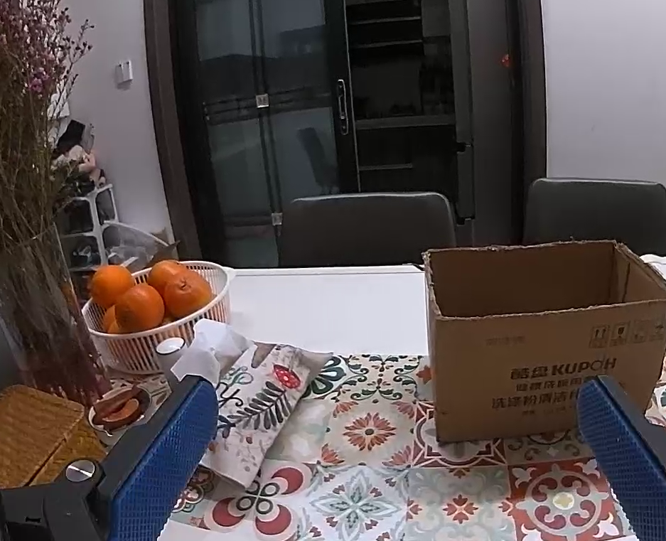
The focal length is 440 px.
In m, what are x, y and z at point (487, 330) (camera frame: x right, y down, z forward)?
(0.124, 0.049, 0.334)

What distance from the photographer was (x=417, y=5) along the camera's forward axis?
2759 mm

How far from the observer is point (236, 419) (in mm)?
395

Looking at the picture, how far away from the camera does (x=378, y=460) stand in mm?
395

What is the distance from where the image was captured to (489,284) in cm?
46.8

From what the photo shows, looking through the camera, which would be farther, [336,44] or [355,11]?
[355,11]

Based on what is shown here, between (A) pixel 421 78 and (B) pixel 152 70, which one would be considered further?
(A) pixel 421 78

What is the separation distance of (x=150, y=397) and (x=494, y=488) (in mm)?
403

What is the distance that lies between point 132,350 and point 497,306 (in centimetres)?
47.1

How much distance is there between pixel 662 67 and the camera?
114.3 centimetres

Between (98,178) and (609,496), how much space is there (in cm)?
209.4

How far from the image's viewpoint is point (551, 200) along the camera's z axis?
0.89 m

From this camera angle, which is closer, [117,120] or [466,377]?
[466,377]

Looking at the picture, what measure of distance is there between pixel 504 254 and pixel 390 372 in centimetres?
19.8

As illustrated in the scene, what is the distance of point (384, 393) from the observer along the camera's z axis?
487 mm

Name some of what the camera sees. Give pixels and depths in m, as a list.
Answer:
- oranges (147, 294): 0.551 m
- white basket (140, 351): 0.543 m

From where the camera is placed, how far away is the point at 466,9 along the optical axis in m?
1.44

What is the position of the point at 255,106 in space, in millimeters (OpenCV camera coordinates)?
(-331, -662, 1682)
